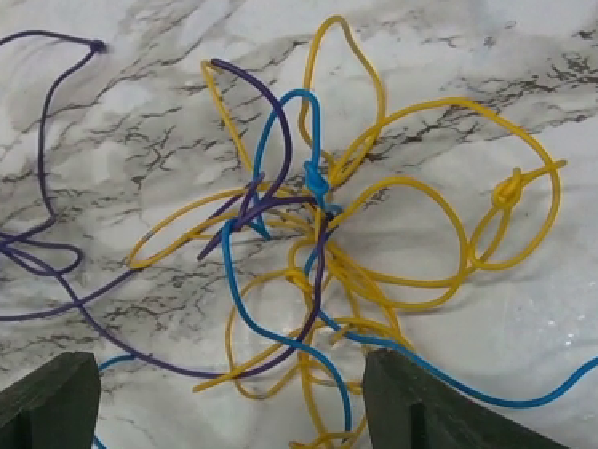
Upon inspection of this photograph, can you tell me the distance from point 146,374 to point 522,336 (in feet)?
0.41

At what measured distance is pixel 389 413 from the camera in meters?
0.13

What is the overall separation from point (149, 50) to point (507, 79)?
13.2 cm

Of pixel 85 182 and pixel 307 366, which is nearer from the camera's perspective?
pixel 307 366

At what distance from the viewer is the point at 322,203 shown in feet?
0.67

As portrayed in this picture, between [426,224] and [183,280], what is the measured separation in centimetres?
8.5

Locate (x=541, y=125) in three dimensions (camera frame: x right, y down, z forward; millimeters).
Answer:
(72, -29, 197)

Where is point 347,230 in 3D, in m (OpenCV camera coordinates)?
(0.016, 0.002, 0.207)

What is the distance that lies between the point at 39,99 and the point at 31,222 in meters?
0.05

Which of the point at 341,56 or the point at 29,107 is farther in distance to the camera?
the point at 29,107

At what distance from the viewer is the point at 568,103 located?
0.643 feet

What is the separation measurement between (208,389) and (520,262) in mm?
107

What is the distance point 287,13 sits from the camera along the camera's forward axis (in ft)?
0.76

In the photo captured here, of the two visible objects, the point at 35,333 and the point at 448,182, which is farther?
the point at 35,333

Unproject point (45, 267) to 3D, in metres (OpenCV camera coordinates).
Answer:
(-0.099, 0.017, 0.239)

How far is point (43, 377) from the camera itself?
117mm

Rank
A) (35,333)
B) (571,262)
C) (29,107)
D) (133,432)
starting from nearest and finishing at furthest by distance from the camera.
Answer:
(571,262)
(133,432)
(35,333)
(29,107)

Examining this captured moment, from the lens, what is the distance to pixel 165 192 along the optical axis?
0.757 feet

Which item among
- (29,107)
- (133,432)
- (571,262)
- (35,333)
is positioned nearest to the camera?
(571,262)

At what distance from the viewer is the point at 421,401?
0.10 metres

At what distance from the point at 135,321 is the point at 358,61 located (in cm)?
12.0

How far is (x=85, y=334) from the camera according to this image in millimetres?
227

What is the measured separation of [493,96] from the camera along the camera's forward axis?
0.666ft
